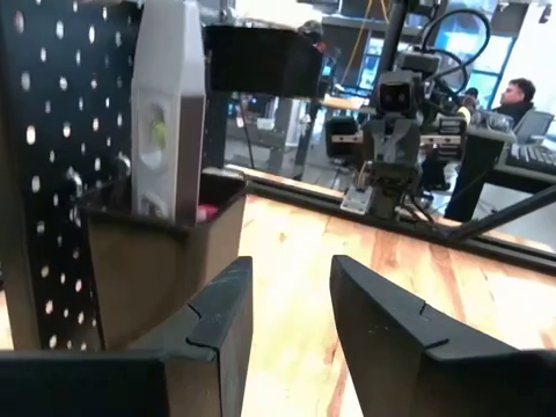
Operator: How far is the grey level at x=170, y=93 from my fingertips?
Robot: Roughly 10.6 centimetres.
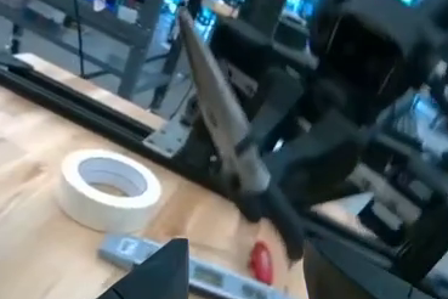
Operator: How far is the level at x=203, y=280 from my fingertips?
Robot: Roughly 30.3 centimetres.
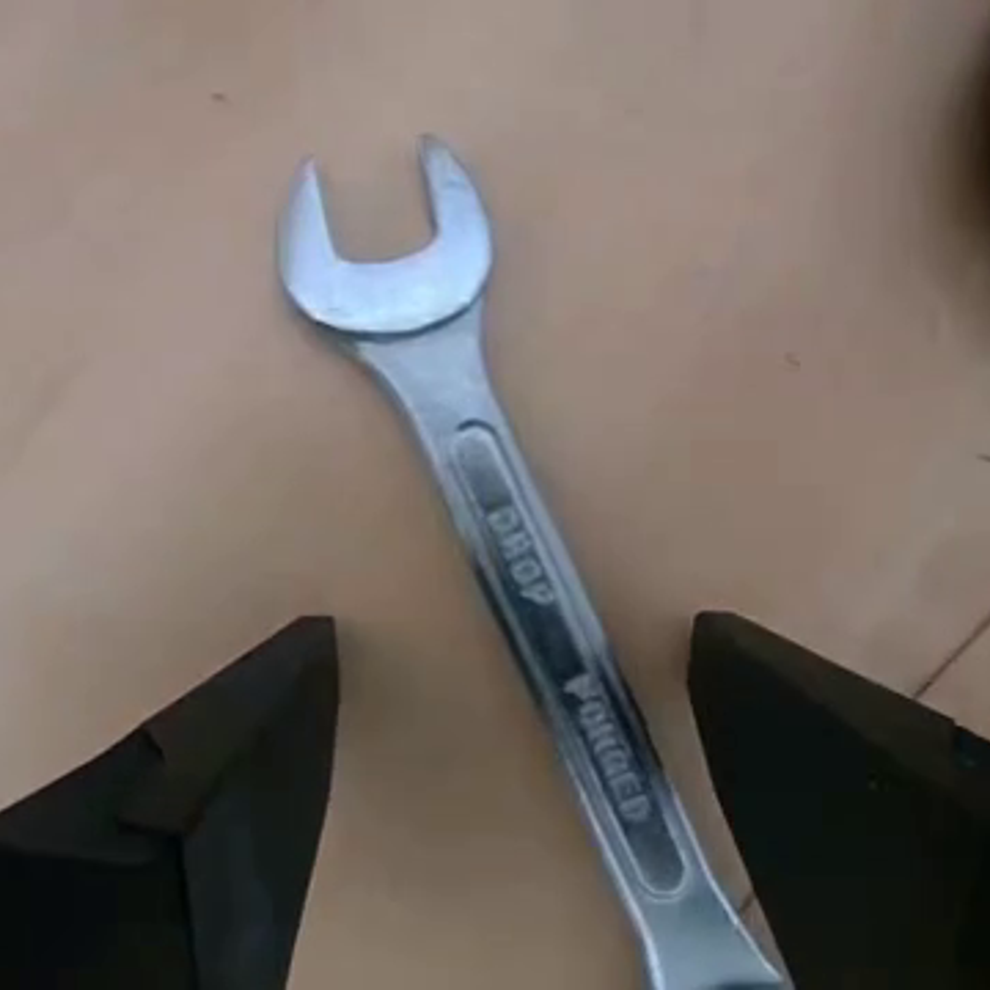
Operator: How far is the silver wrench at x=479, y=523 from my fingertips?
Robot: Roughly 1.7 centimetres.
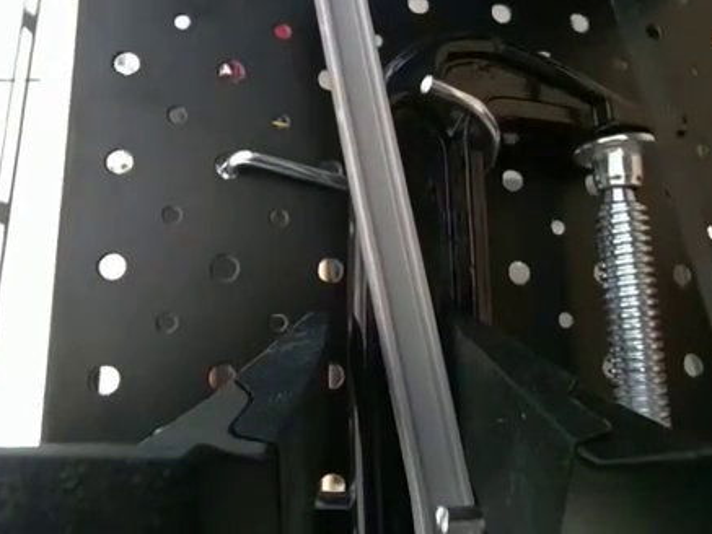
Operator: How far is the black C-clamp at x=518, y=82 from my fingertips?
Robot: Roughly 7.3 centimetres.
